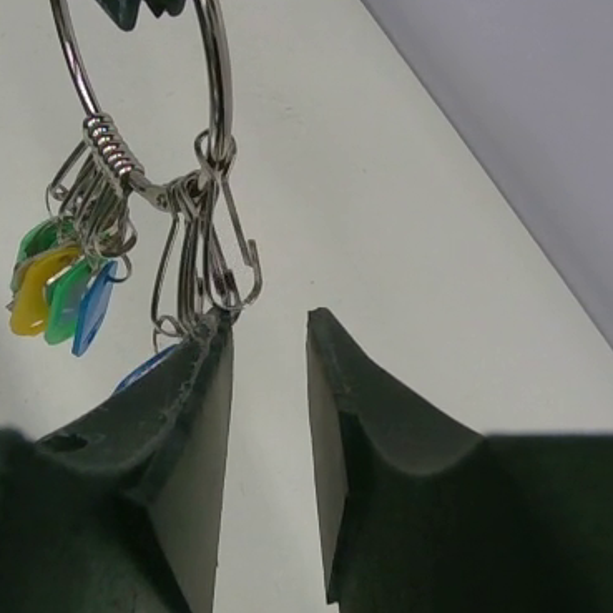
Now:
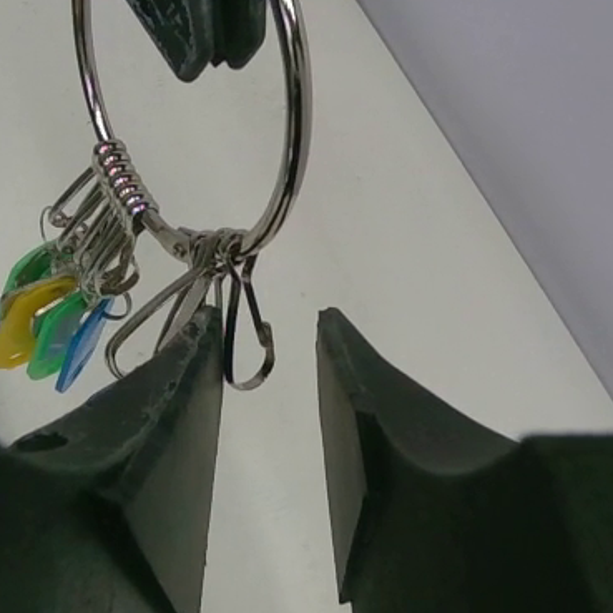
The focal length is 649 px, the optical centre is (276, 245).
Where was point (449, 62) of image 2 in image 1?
[451, 52]
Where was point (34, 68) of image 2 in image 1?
[46, 86]
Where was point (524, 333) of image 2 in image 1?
[533, 312]
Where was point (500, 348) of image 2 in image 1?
[509, 328]
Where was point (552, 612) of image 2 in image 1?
on the gripper
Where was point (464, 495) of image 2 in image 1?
on the gripper
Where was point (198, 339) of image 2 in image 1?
on the gripper
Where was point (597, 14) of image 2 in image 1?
out of view
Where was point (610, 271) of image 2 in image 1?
out of view
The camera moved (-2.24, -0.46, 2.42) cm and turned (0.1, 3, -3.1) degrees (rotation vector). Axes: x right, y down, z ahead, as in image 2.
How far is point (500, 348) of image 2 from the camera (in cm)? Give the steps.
In image 1: (509, 328)
Lens distortion: small
Corrected for the turn = (509, 328) rotated by (-0.1, -3, 3.1) degrees = (467, 339)
Shift in x = 467 - 500 = -33 px
Pixels from centre = 467 - 276 = 191 px
Depth = (focal length * move right - pixels from centre * move ahead) / shift = (649 * (-2.24) - 191 * 2.42) / (-33) = (-1453.76 - 462.22) / (-33) = -1915.98 / (-33) = 58.1 cm
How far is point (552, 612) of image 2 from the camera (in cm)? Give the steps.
In image 1: it moves with the camera, so can't triangulate
Estimated depth ~ 3.4 cm
